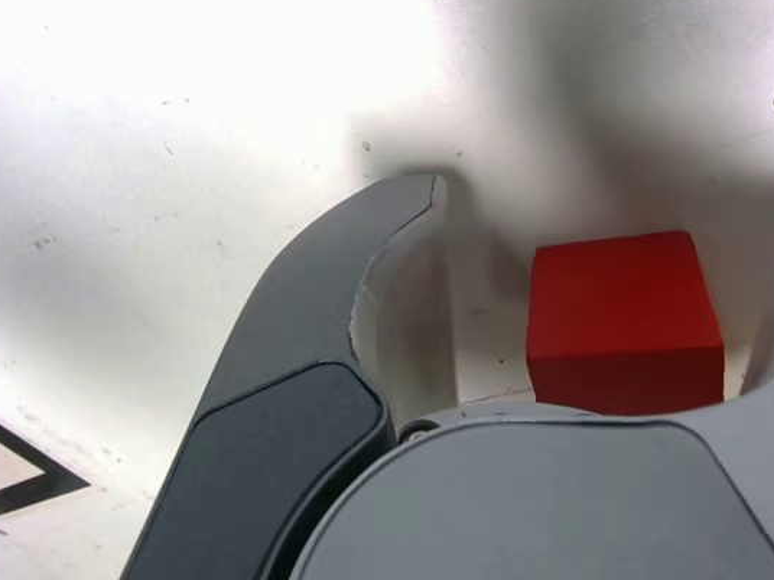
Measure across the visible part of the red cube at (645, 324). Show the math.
Real size ≈ 3.9 cm
Edges: (527, 338), (717, 316)
Apparent size = √((717 - 527)² + (338 - 316)²) = 191 px
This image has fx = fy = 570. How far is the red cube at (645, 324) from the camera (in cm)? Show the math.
Distance = focal length · real size / apparent size = 570 · 3.9 / 191 = 11.6 cm
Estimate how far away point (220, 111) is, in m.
0.146
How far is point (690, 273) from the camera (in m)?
0.127
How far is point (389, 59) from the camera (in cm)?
13.1
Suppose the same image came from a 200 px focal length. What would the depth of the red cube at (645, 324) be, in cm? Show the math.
Distance = focal length · real size / apparent size = 200 · 3.9 / 191 = 4.1 cm
